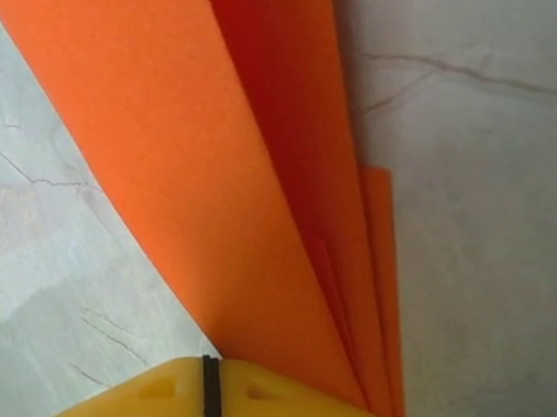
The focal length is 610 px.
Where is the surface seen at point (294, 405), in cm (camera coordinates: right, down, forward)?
(0.2, 2.4, 7.7)

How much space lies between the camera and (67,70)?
0.084m

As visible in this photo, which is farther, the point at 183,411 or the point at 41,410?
the point at 41,410

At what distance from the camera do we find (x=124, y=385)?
0.080 metres

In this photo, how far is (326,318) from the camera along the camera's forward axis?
71 mm

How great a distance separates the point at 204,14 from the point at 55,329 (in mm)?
110

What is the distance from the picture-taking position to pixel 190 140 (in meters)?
0.072

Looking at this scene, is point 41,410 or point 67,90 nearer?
point 67,90

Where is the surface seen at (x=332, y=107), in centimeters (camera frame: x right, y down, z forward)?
(0.5, -1.0, 5.9)

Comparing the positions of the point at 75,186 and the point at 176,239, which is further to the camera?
the point at 75,186

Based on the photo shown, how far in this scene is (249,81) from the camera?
6.2 centimetres

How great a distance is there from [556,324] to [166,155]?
0.153 ft

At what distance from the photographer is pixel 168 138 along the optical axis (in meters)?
0.075

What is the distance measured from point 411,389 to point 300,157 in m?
0.029

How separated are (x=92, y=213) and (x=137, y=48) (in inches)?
1.85

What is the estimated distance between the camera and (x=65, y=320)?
0.139 meters

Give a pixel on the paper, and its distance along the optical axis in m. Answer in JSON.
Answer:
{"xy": [180, 67], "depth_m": 0.067}

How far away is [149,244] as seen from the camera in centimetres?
9.2

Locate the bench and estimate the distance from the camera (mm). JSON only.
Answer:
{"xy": [523, 177], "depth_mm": 52}
